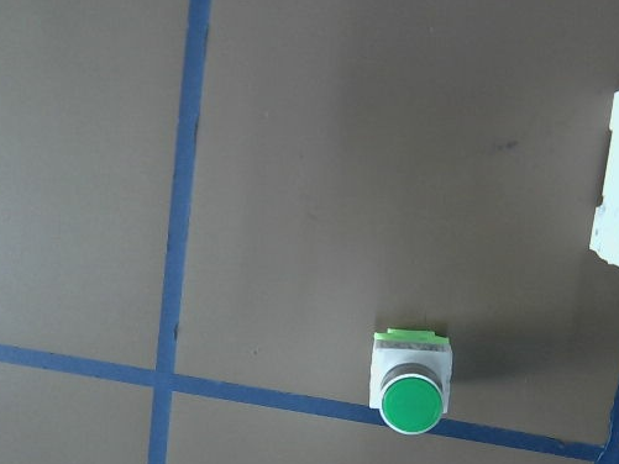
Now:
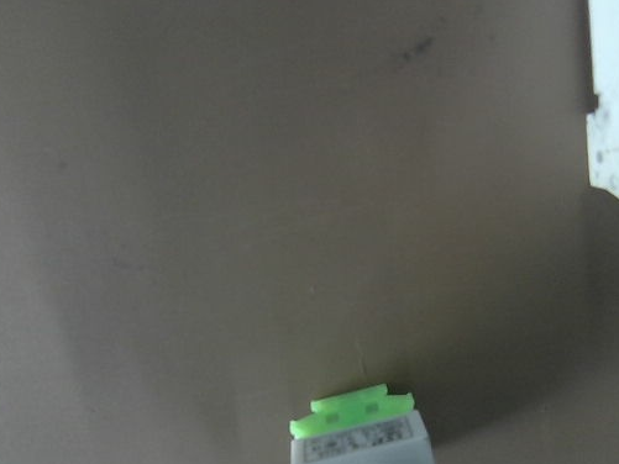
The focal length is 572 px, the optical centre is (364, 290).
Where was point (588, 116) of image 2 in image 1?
[596, 208]
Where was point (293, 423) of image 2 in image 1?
[376, 334]
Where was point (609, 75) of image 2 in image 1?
[609, 188]
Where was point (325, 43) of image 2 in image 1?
[458, 129]
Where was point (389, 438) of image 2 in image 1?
[430, 349]
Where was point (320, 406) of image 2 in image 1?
[393, 331]
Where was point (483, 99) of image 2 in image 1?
[538, 182]
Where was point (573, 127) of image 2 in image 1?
[587, 212]
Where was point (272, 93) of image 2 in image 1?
[422, 148]
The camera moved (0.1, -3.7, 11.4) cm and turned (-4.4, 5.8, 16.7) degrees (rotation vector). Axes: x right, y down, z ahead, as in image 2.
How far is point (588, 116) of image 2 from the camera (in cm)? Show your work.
In image 1: (596, 208)
Lens distortion: small
Corrected for the turn = (596, 208) rotated by (4.4, -5.8, -16.7) degrees = (497, 112)
Shift in x = 497 - 588 = -91 px
Pixels from centre = 497 - 364 = 133 px
Depth = (focal length * move right - pixels from centre * move ahead) / shift = (572 * 0.1 - 133 * 11.4) / (-91) = (57.2 - 1516.2) / (-91) = -1459 / (-91) = 16.0 cm
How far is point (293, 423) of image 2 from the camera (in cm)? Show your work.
In image 1: (376, 334)
Lens distortion: small
Corrected for the turn = (376, 334) rotated by (4.4, -5.8, -16.7) degrees = (325, 294)
Shift in y = 294 - 423 = -129 px
Pixels from centre = 294 - 290 = 4 px
Depth = (focal length * move down - pixels from centre * move ahead) / shift = (572 * (-3.7) - 4 * 11.4) / (-129) = (-2116.4 - 45.6) / (-129) = -2162 / (-129) = 16.8 cm
